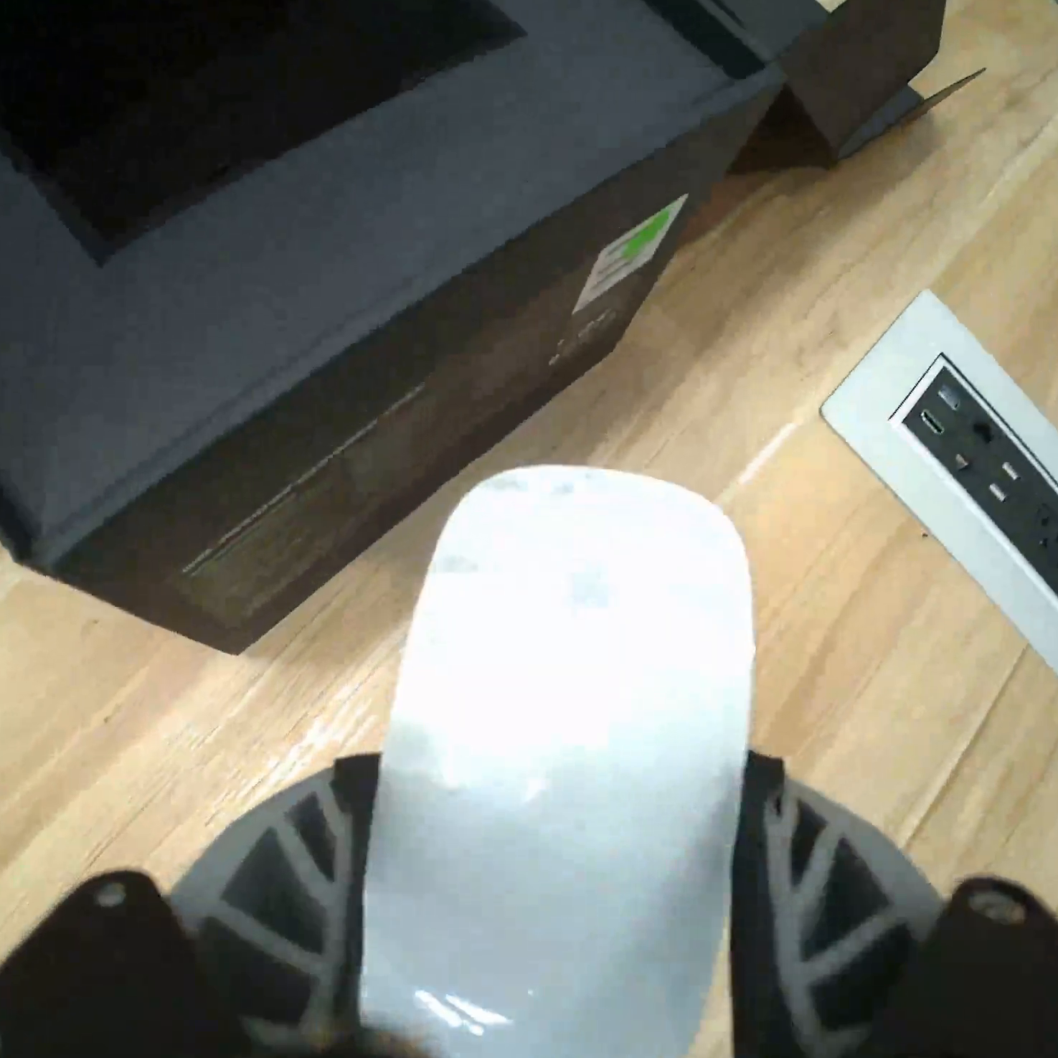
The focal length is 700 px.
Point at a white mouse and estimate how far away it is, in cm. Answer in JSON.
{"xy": [568, 739], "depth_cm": 10.6}
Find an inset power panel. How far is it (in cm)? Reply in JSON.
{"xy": [1004, 518], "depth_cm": 34.9}
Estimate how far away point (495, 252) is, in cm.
14.2
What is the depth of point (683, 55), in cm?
17.4
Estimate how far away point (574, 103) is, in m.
0.160
